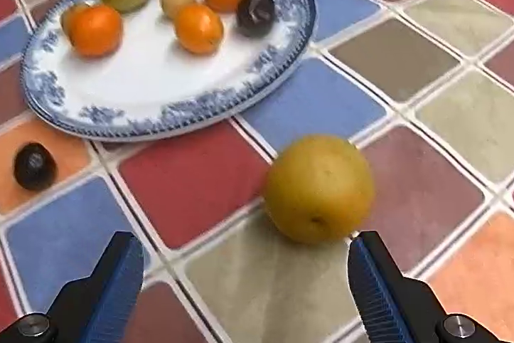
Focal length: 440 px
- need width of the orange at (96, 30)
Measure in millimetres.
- It's about 38 mm across.
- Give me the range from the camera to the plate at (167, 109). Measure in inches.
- Close to 9.8 in.
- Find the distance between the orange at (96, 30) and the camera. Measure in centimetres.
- The orange at (96, 30) sits about 27.6 cm away.
